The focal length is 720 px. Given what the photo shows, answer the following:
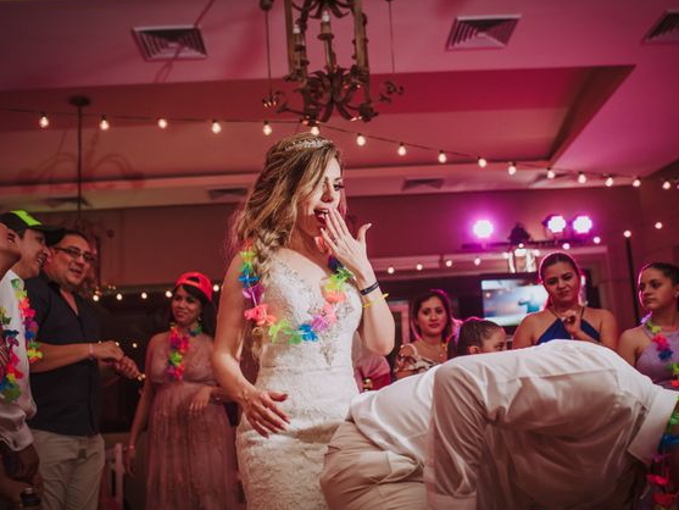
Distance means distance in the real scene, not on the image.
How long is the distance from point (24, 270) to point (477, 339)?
80.5 inches

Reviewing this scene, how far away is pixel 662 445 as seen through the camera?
1.33 m

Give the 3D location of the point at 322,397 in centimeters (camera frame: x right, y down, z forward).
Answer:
(-4, 35, 179)

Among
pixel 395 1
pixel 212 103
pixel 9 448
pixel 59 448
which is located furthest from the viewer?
pixel 212 103

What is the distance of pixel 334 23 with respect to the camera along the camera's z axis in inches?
171

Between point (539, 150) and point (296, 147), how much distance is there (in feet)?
18.2

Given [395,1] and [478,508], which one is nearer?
[478,508]

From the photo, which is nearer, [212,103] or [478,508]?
[478,508]

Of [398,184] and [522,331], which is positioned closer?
[522,331]

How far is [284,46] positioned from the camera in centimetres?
451

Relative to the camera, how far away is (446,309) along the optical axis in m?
4.28

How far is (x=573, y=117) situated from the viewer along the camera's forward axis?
6.40 meters

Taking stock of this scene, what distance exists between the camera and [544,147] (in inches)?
278

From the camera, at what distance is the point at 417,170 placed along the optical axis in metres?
7.20

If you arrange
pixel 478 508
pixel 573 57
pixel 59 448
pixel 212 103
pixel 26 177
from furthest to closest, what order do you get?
1. pixel 26 177
2. pixel 212 103
3. pixel 573 57
4. pixel 59 448
5. pixel 478 508

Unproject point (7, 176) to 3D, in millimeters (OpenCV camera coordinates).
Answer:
(-3298, -781, 7268)

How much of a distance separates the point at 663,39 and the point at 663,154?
2607mm

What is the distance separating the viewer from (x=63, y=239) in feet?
11.8

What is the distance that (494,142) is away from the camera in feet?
22.9

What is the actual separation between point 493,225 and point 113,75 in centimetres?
460

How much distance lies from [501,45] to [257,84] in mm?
2101

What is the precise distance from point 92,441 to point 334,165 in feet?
6.72

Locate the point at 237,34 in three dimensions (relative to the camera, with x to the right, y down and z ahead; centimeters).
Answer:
(-61, -132, 435)
